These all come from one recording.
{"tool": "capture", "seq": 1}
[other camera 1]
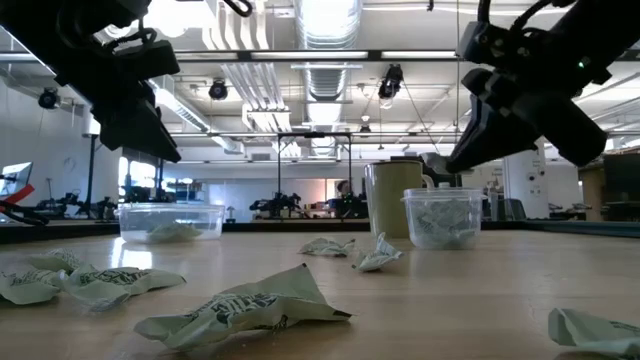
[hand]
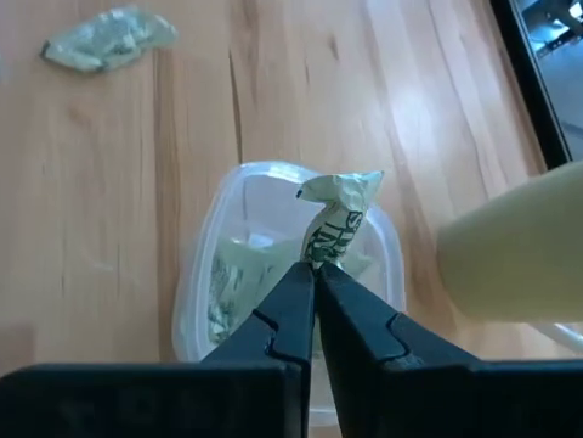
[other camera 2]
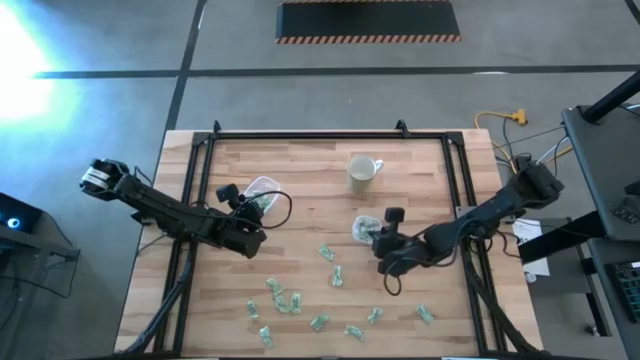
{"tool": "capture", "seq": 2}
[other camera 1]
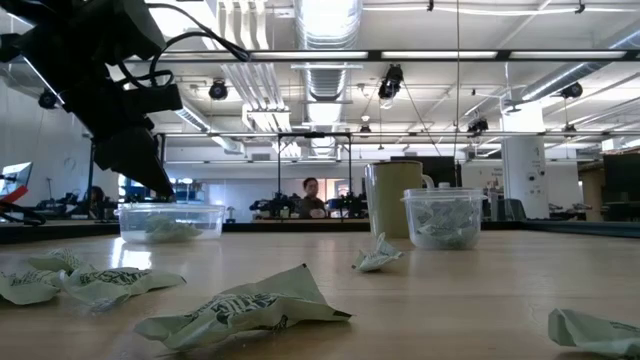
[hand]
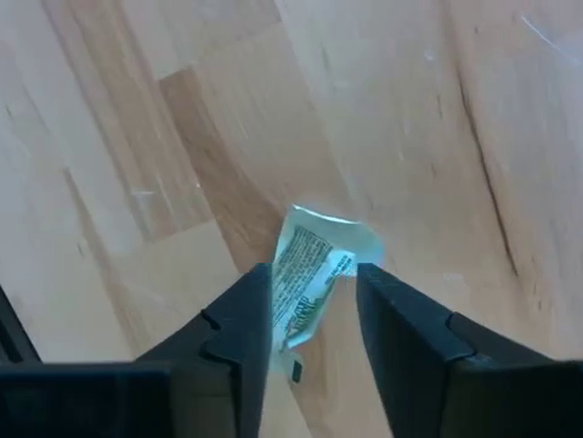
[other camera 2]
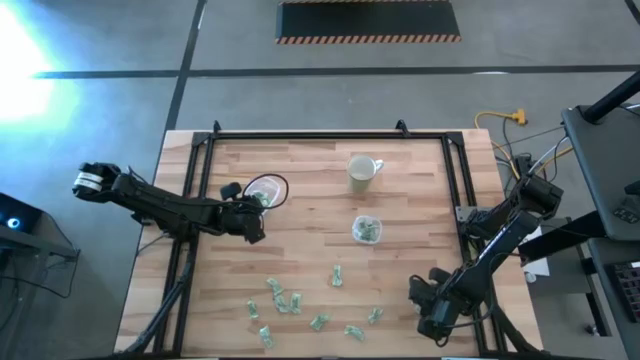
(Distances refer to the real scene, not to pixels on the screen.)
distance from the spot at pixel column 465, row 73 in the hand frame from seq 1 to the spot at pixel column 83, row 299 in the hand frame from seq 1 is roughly 0.379 m
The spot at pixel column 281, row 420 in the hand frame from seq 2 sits 0.143 m from the camera.
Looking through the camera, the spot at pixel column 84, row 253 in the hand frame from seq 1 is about 0.156 m away.
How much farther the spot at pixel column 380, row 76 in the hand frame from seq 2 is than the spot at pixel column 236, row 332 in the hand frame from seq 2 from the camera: 0.042 m.
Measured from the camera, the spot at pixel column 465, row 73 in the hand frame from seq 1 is 0.381 m away.
